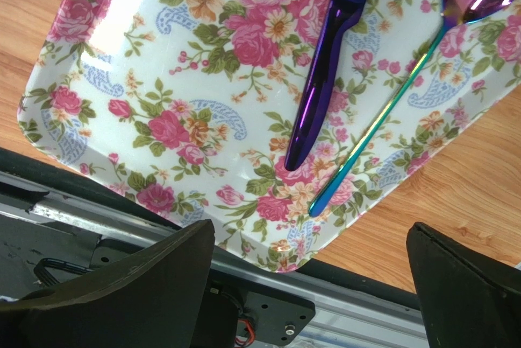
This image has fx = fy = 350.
Operator: Look at the glossy purple handle at (319, 82): is the floral tray at (131, 91) to its left or its right in the photo?
Robot: Left
Operator: Is the thin iridescent teal handle at (378, 123) found to the left or right of the floral tray at (131, 91) in this wrist-cam image?
Robot: Right
Operator: In the direction the gripper is pointing, would moving 0.052 meters leave the fingertips short of the glossy purple handle at (319, 82)?
Robot: Yes
Operator: moving the gripper 0.12 meters forward: do the fingertips end up short of the thin iridescent teal handle at (378, 123)?
Robot: No
